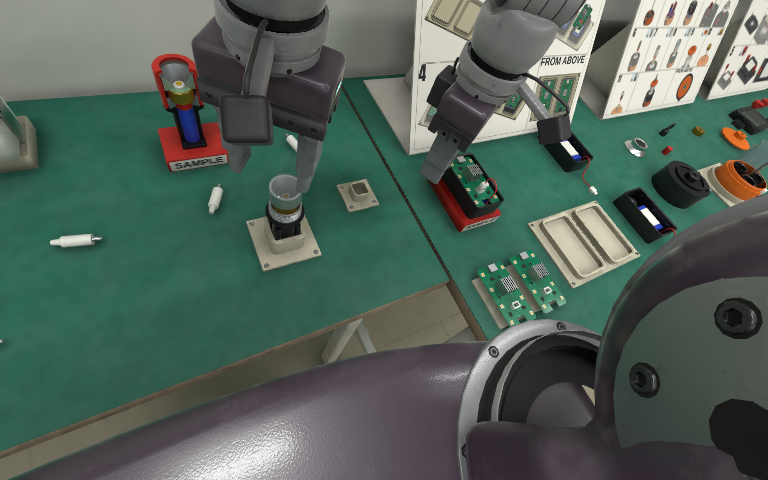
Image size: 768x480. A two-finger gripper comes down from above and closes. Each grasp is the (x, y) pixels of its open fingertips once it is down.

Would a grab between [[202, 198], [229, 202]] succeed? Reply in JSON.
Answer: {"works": true}

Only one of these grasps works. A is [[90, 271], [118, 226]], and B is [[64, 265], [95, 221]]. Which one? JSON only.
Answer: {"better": "B", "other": "slips"}

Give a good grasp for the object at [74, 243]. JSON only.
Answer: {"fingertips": [[78, 231], [78, 256]]}

